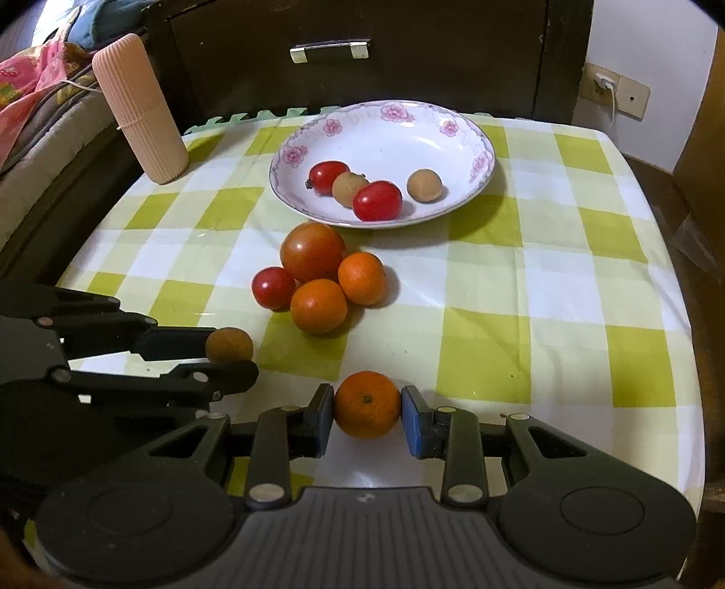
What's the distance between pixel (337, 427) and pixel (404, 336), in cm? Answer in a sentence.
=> Measured point to point, pixel (337, 427) and pixel (404, 336) are 6.8 centimeters apart.
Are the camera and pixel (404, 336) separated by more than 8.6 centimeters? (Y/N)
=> Y
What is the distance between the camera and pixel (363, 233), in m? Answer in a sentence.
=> Measured from the camera, pixel (363, 233) is 0.249 meters away.
